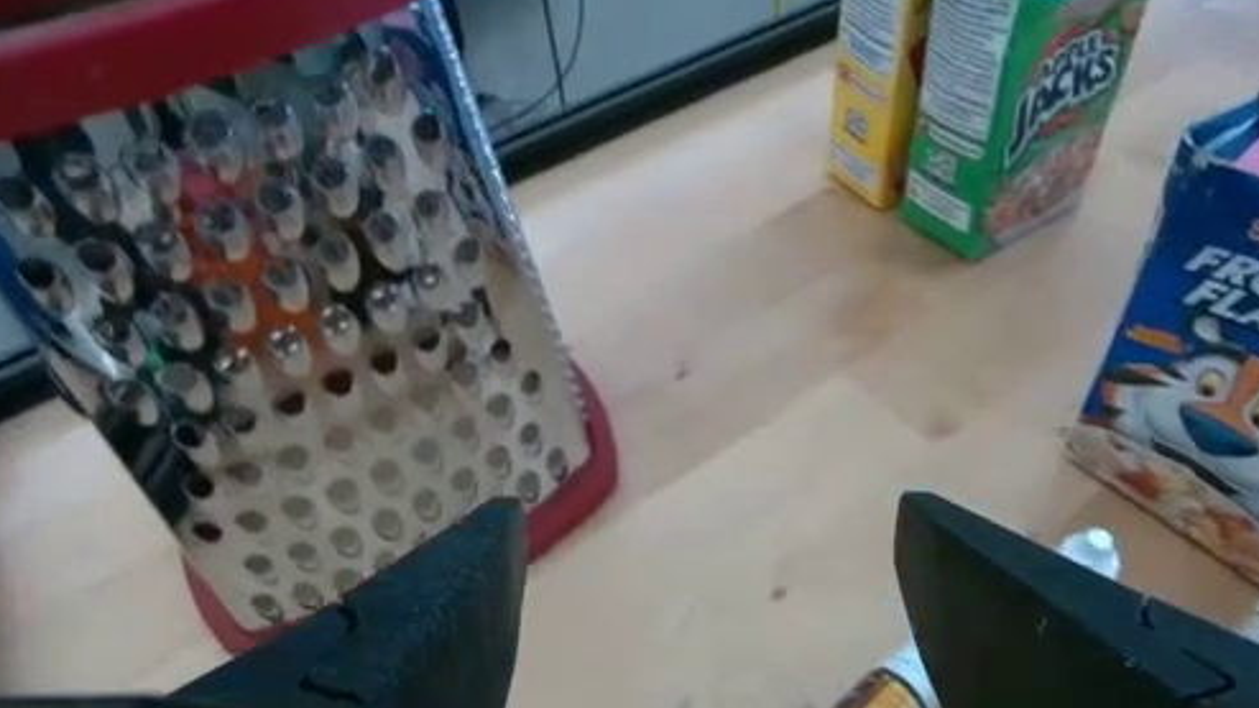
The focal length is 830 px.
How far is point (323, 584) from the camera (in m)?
0.254
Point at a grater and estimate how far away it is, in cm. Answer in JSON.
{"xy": [195, 149], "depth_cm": 16.5}
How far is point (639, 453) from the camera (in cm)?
30.5
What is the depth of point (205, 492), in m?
0.218
